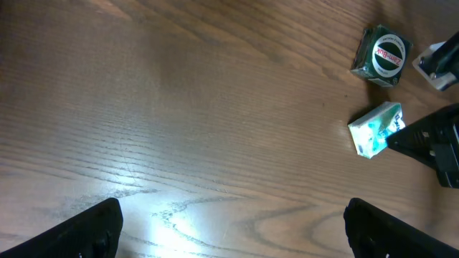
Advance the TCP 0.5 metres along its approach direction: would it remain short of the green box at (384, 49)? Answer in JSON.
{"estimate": false}
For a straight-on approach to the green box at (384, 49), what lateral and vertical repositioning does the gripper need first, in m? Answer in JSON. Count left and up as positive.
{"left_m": -0.204, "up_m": 0.034}
